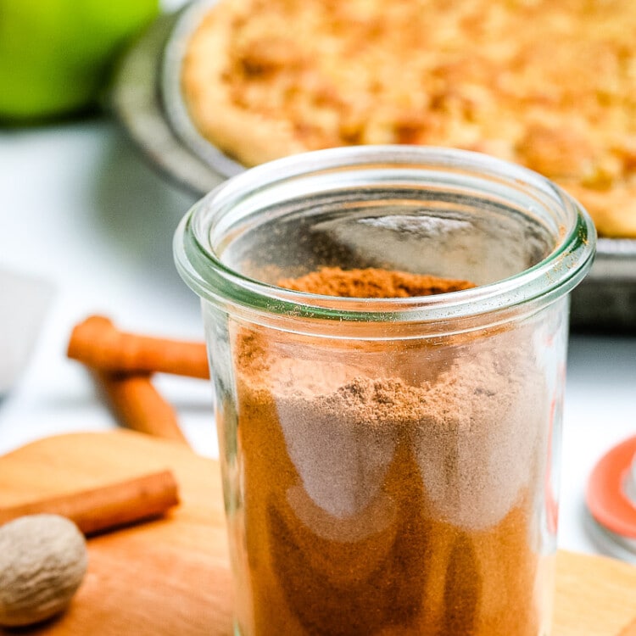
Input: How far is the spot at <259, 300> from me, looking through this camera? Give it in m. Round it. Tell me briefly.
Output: The spot at <259, 300> has a depth from the camera of 0.20 m.
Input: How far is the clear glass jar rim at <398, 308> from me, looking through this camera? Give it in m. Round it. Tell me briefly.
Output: The clear glass jar rim at <398, 308> has a depth from the camera of 0.20 m.
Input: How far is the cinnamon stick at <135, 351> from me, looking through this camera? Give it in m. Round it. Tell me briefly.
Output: The cinnamon stick at <135, 351> has a depth from the camera of 0.35 m.
